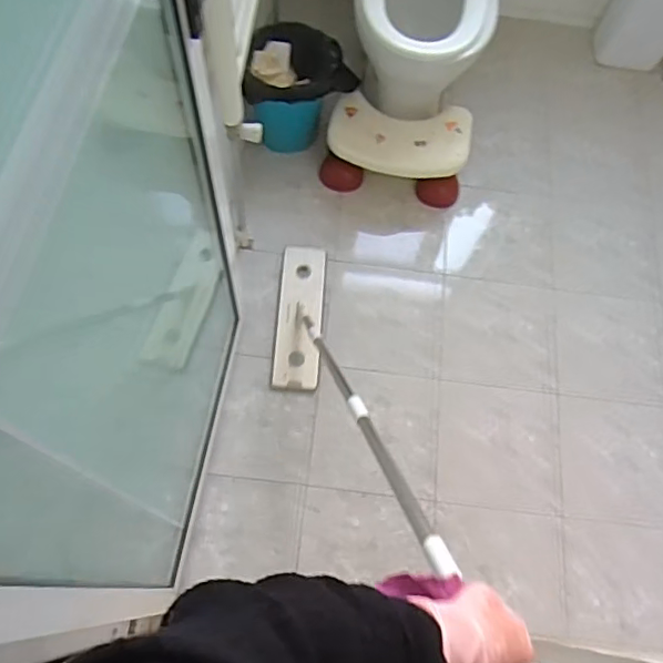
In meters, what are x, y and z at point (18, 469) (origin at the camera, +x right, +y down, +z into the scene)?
(-0.532, 0.235, 1.057)

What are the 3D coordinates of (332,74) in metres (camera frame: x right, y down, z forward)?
(0.001, -0.599, 1.451)

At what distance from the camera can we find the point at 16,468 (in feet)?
3.46

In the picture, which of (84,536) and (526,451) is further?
(526,451)

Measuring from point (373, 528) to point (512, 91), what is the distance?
1.30 meters

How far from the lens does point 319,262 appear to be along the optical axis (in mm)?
1540

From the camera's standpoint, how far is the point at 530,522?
1338 mm

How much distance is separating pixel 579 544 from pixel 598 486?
0.14 m

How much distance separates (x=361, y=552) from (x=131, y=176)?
3.949ft

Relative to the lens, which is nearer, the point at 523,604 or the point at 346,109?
the point at 523,604

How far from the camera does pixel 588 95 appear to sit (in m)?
1.82

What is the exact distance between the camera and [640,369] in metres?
1.49

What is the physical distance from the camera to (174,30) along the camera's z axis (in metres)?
0.72

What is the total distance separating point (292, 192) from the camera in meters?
1.64

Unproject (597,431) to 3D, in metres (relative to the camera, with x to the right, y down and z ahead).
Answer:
(0.611, 0.231, 1.431)

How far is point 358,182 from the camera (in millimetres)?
1645

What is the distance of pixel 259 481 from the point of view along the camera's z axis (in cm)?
135.4

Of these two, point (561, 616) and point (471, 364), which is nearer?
point (561, 616)

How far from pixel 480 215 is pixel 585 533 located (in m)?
1.66

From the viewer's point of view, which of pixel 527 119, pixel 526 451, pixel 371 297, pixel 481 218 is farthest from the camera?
pixel 481 218

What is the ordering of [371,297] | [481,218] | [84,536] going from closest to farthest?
[84,536]
[371,297]
[481,218]

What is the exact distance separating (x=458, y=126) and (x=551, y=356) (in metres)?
0.61

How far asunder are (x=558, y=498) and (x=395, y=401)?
412 mm
